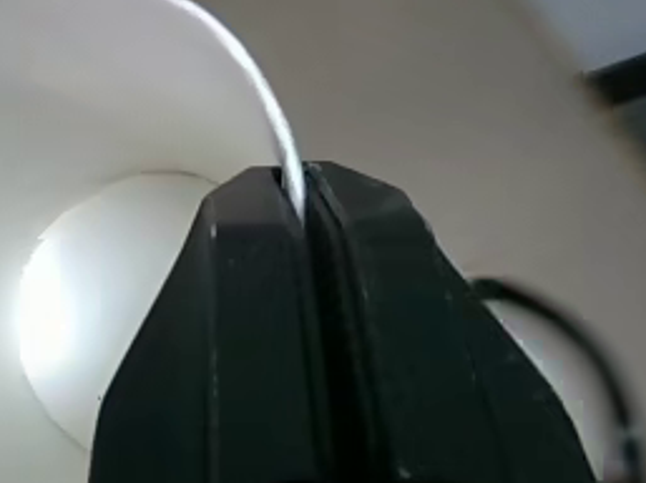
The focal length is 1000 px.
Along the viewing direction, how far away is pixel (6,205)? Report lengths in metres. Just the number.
0.151

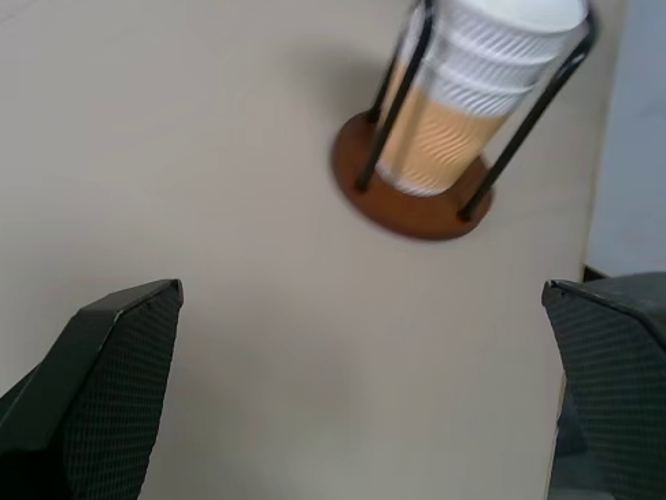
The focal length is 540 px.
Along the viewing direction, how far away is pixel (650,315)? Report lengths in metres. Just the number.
0.078

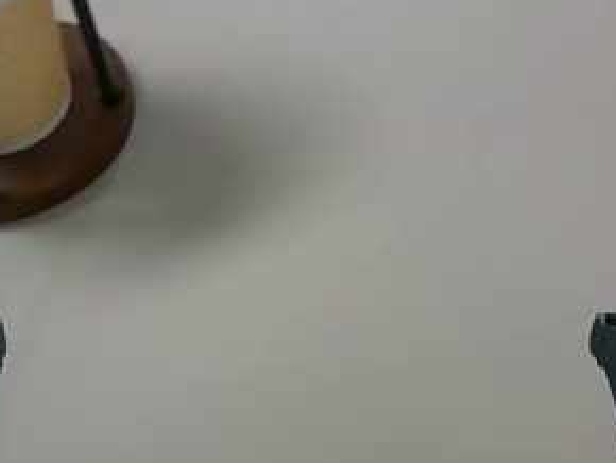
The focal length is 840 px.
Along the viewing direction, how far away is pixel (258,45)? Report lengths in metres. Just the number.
0.340

